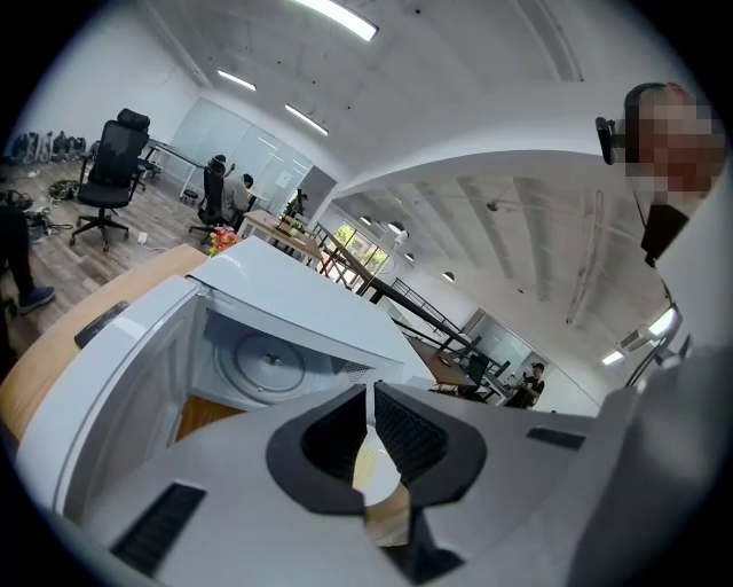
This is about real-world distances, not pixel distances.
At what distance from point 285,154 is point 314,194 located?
4.554 feet

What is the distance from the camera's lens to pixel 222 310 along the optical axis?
163mm

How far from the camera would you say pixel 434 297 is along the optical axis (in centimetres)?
608.4

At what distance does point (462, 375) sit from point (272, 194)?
5.719m

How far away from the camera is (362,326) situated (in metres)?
0.333

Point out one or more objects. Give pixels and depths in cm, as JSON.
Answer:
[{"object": "bare turntable", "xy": [269, 365], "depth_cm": 35.1}]

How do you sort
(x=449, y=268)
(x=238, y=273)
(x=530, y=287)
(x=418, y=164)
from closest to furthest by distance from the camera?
(x=238, y=273) → (x=418, y=164) → (x=530, y=287) → (x=449, y=268)

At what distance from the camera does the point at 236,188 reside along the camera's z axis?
66.80 inches

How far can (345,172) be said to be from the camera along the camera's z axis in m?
4.328

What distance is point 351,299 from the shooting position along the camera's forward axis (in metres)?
0.434

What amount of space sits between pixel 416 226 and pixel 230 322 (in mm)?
6404

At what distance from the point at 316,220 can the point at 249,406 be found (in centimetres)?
550.9

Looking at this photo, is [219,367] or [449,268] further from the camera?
[449,268]

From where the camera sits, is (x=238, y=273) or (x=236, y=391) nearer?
(x=238, y=273)

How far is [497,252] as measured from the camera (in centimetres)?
398.5

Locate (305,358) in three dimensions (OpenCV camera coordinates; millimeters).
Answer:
(-172, 165, 437)

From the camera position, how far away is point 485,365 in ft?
8.590

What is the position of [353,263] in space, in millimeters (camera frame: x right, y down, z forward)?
(-151, -326, 1644)
